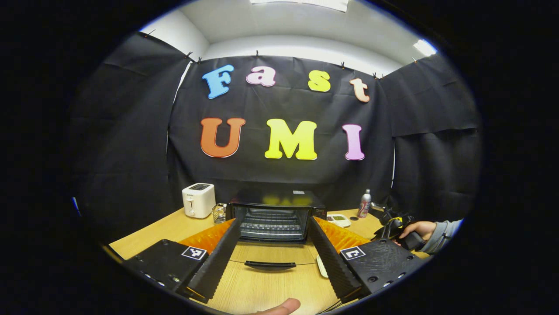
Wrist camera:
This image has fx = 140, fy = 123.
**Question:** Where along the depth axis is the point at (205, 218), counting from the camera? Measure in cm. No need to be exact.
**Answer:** 53 cm.

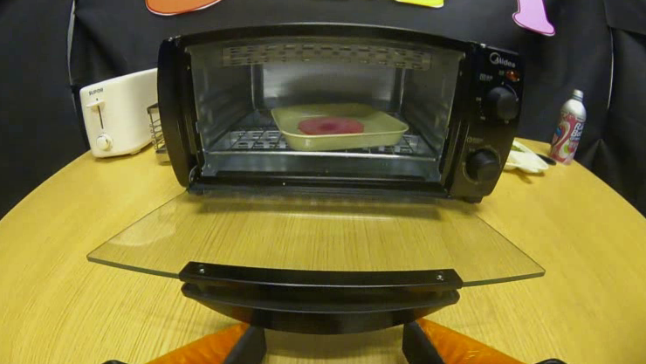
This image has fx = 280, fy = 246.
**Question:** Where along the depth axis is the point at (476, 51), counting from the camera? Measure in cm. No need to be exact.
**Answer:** 18 cm.

